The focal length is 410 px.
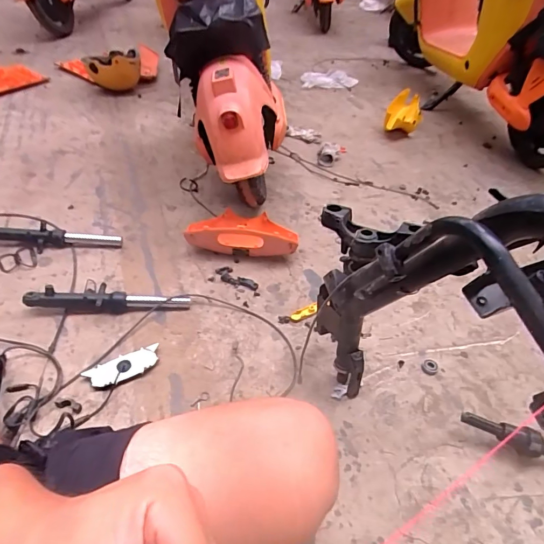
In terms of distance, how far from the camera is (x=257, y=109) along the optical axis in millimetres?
1068

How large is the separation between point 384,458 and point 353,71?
254.0cm

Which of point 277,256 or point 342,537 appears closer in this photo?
point 342,537

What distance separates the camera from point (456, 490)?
27.38 inches

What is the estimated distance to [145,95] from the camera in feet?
6.35

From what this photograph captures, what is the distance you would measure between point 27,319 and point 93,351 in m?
0.17

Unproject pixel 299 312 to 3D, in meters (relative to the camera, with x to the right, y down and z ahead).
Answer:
(0.066, 0.097, 0.967)

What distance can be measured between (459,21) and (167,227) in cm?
210.5

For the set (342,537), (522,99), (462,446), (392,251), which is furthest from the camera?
(522,99)

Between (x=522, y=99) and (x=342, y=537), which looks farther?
(x=522, y=99)

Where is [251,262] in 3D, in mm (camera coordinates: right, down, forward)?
(-54, -25, 1081)

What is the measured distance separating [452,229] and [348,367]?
478mm

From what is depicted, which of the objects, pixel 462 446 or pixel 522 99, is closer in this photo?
pixel 462 446

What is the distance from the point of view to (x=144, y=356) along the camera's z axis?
0.83 meters

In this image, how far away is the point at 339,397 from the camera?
81.2cm

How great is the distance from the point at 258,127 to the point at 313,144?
25.22 inches

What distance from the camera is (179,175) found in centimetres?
138.8

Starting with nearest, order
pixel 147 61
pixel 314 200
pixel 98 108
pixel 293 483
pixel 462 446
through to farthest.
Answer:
pixel 293 483 < pixel 462 446 < pixel 314 200 < pixel 98 108 < pixel 147 61

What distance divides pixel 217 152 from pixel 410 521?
916mm

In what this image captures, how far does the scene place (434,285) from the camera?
1.08 meters

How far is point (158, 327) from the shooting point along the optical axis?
907mm

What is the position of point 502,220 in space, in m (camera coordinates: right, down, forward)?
(0.223, -0.050, 0.392)

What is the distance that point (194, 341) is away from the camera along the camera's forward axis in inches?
35.02
